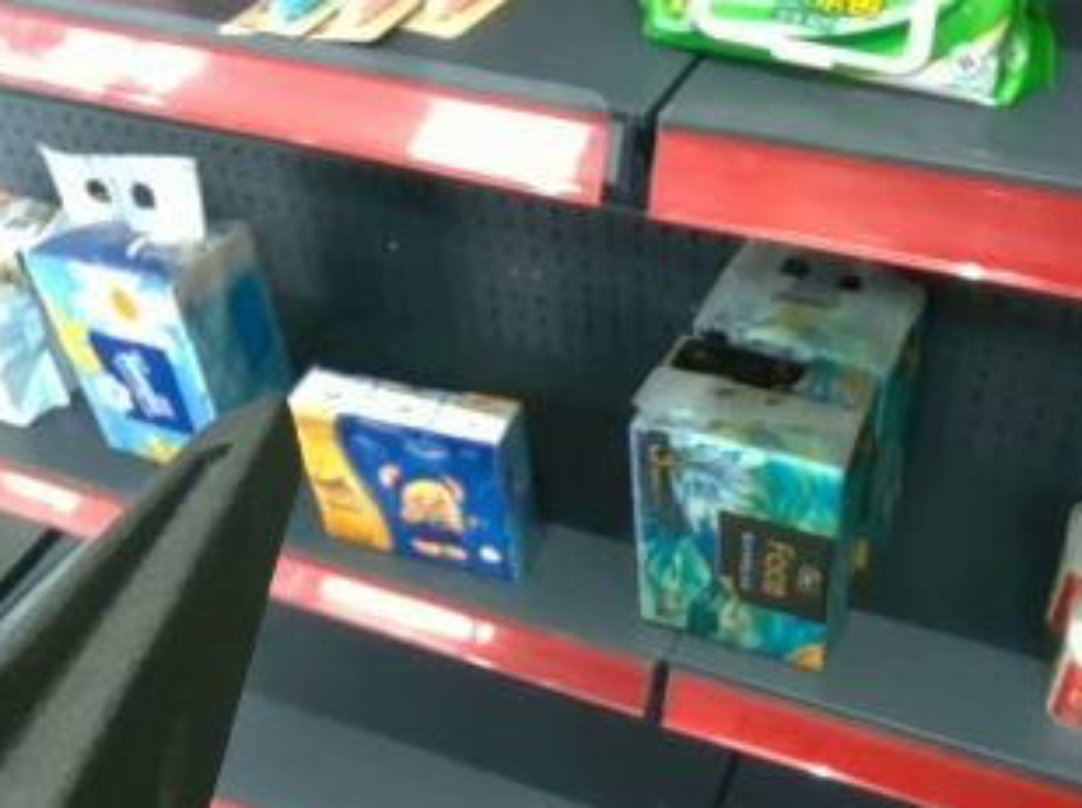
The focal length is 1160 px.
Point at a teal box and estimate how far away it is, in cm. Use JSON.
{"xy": [162, 320], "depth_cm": 79.0}
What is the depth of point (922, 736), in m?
0.734
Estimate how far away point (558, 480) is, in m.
0.908
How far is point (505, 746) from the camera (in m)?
1.133
